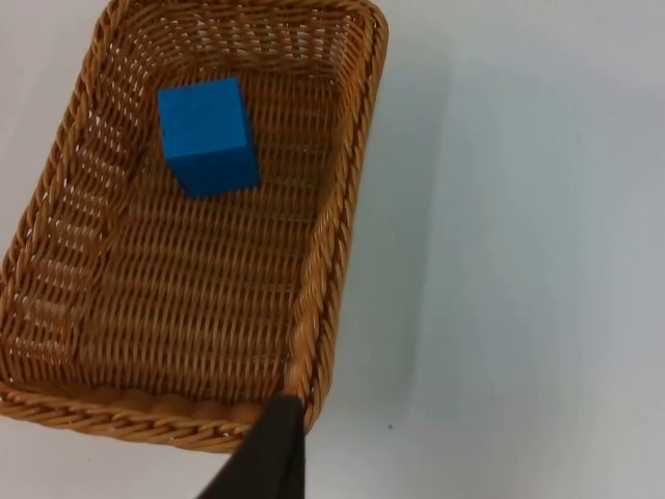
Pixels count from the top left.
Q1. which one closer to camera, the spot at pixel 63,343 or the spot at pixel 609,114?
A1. the spot at pixel 63,343

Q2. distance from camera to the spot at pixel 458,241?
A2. ~41.9 cm

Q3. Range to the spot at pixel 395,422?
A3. ~37.7 cm

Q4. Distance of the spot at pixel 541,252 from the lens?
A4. ~41.4 cm

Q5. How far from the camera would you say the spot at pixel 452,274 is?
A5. ~41.0 cm

